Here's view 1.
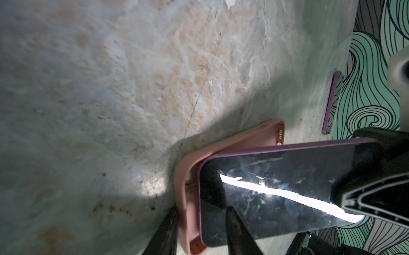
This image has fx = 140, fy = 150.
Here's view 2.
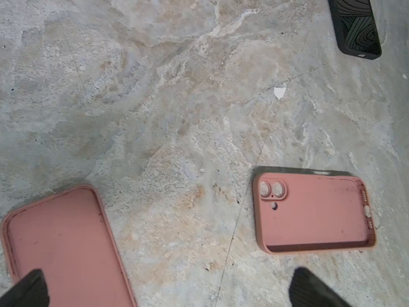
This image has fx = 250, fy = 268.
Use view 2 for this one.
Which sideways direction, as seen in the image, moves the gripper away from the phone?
left
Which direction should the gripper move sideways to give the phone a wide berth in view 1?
left
